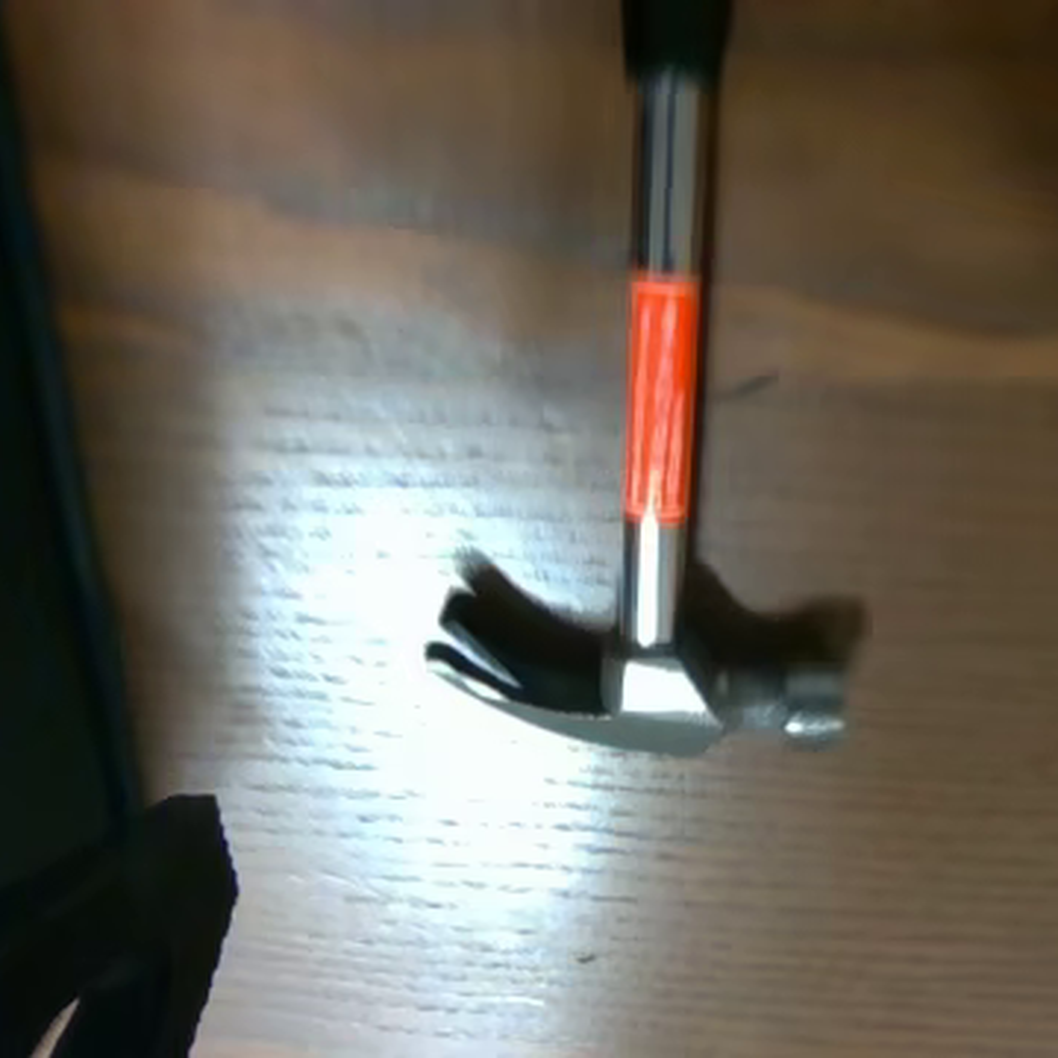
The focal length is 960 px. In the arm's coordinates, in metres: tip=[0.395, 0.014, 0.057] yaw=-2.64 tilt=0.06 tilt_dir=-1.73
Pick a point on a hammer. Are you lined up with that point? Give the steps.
Hammer: at (700, 671)
Spot straight below the gripper: (663, 614)
Error right in the picture ≈ 0.006 m
Error up in the picture ≈ -0.011 m
Picture right, in the arm's axes = (cos(yaw), sin(yaw)) = (cos(-2.64), sin(-2.64)) = (-0.877, -0.481)
Picture up, in the arm's axes = (-sin(yaw), cos(yaw)) = (0.481, -0.877)
Move = error right × picture right + error up × picture up = 0.006 × (-0.877, -0.481) + (-0.011) × (0.481, -0.877) = (-0.011, 0.007) m
New position = tip + move = (0.395, 0.014) + (-0.011, 0.007) = (0.384, 0.021) m
Length of the move = √((-0.011)² + 0.007²) = 0.013 m
Lined up (within 0.02 m)? 0.013 < 0.02, so yes
